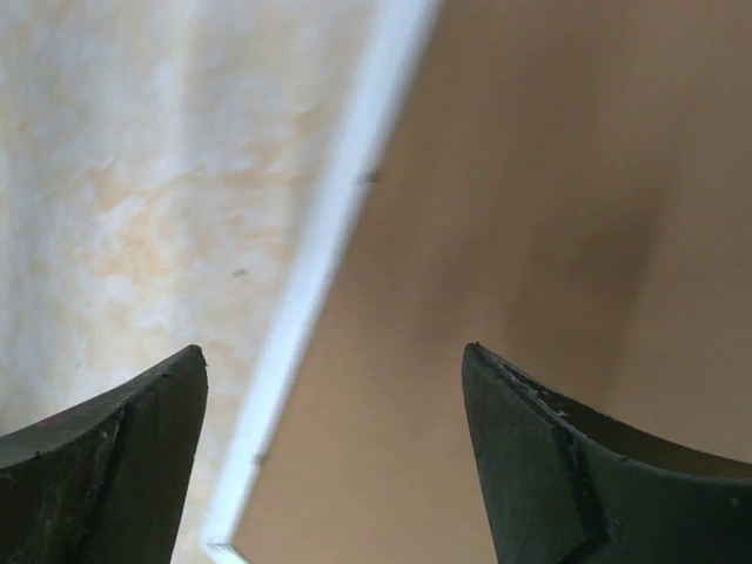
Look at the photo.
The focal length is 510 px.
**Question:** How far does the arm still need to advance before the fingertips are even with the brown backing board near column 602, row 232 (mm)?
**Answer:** 46 mm

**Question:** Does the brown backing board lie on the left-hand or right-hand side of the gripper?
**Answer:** right

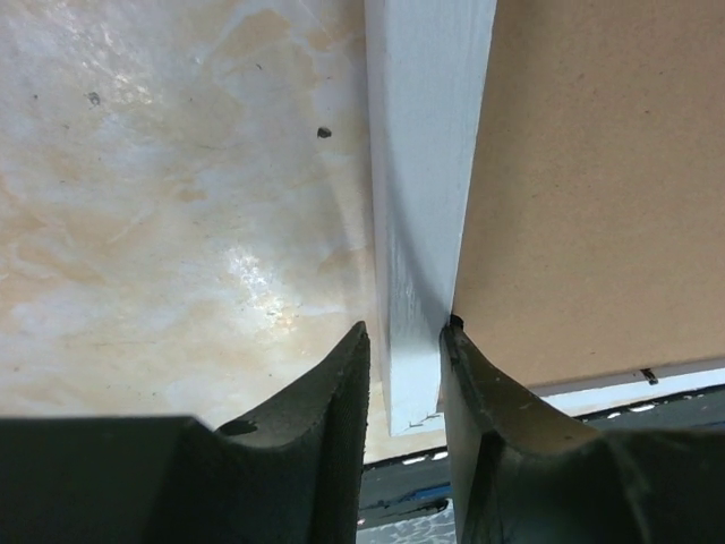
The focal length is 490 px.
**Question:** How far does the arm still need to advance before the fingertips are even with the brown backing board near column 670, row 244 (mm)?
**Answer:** 24 mm

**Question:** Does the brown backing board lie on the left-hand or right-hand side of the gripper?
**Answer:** right

